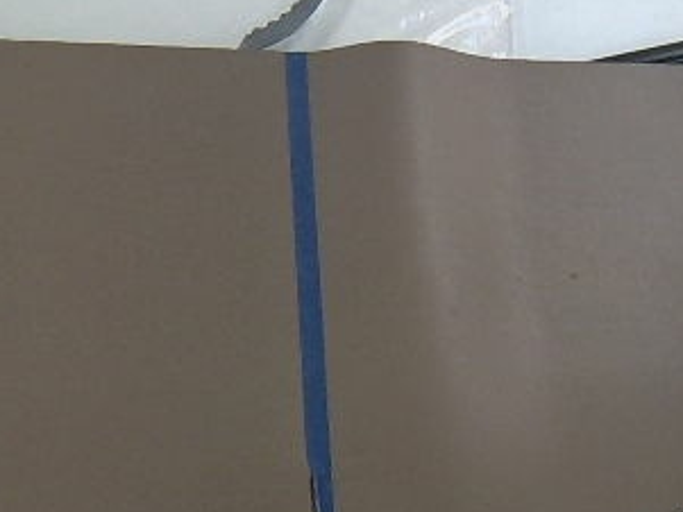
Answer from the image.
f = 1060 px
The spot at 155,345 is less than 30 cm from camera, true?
No
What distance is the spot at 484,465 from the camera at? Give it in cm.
43.4 cm
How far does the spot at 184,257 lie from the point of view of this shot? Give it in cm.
46.3 cm
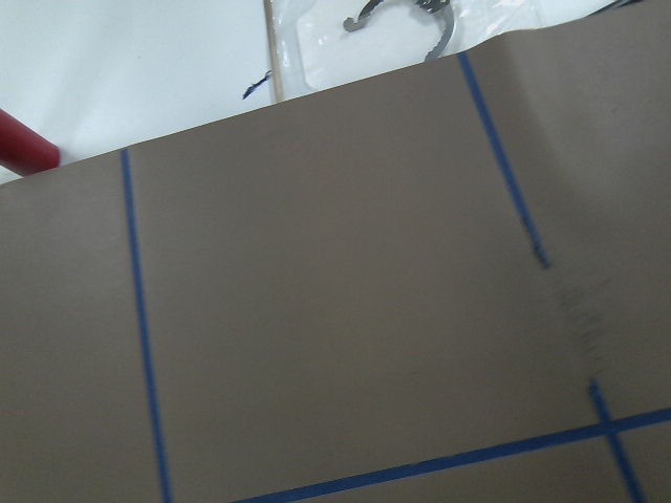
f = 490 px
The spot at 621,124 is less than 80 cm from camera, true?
Yes
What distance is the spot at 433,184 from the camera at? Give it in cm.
49.7 cm
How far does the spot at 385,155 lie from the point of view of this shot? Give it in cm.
51.5 cm
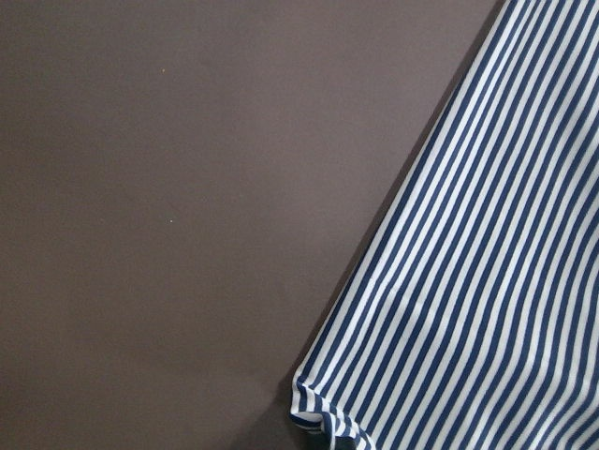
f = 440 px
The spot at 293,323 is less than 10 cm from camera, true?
No
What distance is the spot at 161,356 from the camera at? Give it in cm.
18.7 cm
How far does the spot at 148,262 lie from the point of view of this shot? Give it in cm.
19.0 cm
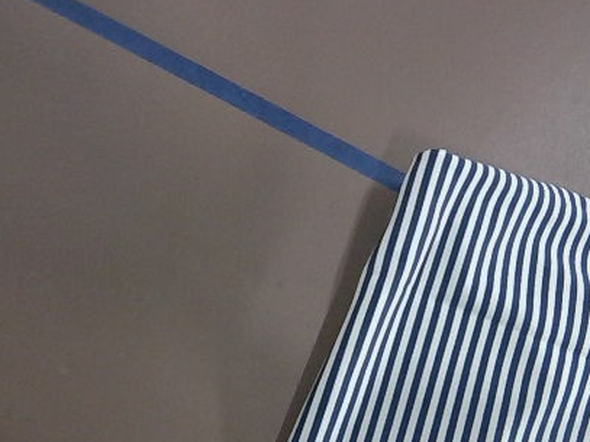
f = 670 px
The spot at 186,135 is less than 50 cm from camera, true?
Yes
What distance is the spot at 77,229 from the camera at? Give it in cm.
28.4 cm
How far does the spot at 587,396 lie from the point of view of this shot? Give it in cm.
28.2 cm
